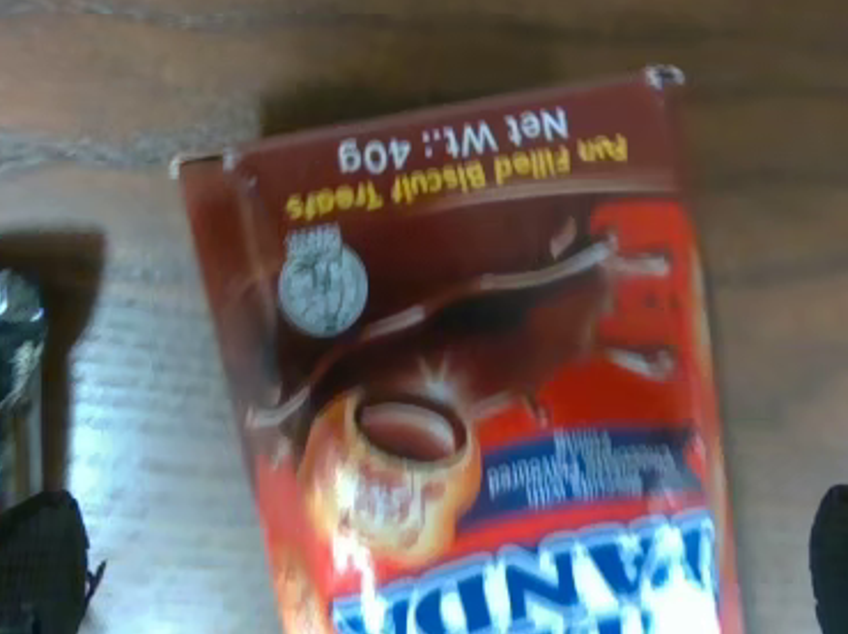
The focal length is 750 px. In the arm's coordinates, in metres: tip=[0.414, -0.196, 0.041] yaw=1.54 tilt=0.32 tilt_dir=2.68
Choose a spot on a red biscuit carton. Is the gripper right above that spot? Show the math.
Red biscuit carton: pixel (451, 260)
Where the gripper would land: (427, 522)
Error right in the image ≈ 0.003 m
Error up in the image ≈ 0.036 m
Image right, in the arm's axes = (cos(yaw), sin(yaw)) = (cos(1.54), sin(1.54)) = (0.031, 1.000)
Image up, in the arm's axes = (-sin(yaw), cos(yaw)) = (-1.000, 0.031)
Move = error right * image right + error up * image up = 0.003 * (0.031, 1.000) + 0.036 * (-1.000, 0.031) = (-0.036, 0.004) m
New position = tip + move = (0.414, -0.196) + (-0.036, 0.004) = (0.378, -0.192) m
Distance to move = sqrt((-0.036)^2 + 0.004^2) = 0.036 m
Lined up (within 0.02 m)? 0.036 >= 0.02, so no
